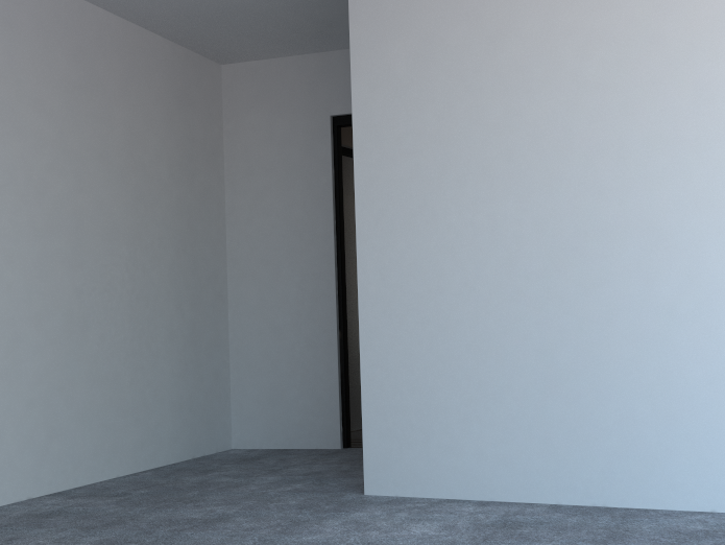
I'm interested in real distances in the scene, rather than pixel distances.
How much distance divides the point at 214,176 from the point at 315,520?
305 cm

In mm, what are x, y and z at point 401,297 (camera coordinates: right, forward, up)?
(170, 4026, -107)

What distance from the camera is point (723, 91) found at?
3.29 metres

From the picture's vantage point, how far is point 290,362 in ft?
19.5

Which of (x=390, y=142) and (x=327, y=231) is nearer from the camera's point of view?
(x=390, y=142)

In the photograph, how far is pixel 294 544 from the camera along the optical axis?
3.20m

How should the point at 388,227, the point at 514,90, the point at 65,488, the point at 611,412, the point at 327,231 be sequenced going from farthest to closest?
the point at 327,231 → the point at 65,488 → the point at 388,227 → the point at 514,90 → the point at 611,412

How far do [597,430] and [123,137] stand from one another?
3.16 meters

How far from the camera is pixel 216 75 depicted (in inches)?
244

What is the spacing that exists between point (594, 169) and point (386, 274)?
1.04 meters

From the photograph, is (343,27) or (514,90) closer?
(514,90)

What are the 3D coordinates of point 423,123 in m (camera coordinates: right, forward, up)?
(0.26, 4.00, 0.64)

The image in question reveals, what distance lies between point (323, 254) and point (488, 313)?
88.7 inches

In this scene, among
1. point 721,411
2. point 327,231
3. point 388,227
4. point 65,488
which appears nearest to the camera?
point 721,411

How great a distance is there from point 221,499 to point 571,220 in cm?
199

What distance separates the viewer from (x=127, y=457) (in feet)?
17.0

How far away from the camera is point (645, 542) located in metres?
2.87

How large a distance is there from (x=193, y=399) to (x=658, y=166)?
3.38m

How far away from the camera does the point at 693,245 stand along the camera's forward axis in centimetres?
333

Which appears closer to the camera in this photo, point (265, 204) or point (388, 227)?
point (388, 227)

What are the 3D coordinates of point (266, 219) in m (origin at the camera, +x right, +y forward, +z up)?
(-0.60, 6.07, 0.34)

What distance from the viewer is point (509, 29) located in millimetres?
3787

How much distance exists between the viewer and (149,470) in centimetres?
530
